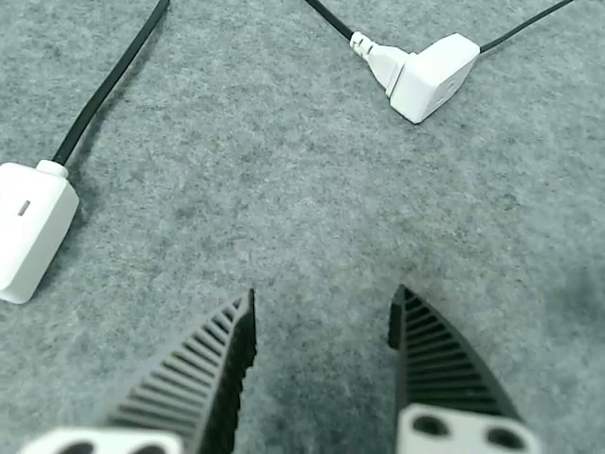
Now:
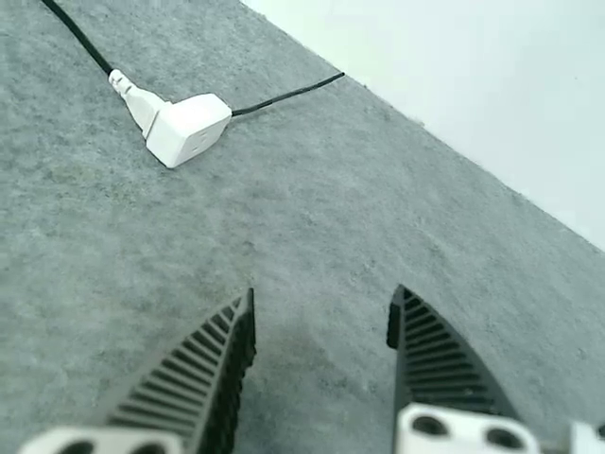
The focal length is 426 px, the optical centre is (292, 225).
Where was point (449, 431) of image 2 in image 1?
on the gripper
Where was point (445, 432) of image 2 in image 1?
on the gripper
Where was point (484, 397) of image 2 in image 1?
on the gripper
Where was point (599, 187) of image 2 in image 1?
out of view
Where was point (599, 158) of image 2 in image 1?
out of view
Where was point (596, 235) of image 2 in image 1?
out of view
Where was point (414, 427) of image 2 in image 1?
on the gripper
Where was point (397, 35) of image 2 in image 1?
out of view
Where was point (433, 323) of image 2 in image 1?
on the gripper
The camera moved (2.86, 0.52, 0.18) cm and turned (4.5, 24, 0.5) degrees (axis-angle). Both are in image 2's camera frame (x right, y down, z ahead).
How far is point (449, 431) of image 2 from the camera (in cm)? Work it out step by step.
Same point in image 1: it moves with the camera, so can't triangulate
Depth by eye ≈ 7.7 cm
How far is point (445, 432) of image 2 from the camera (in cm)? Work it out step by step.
Same point in image 1: it moves with the camera, so can't triangulate
Depth by eye ≈ 7.7 cm
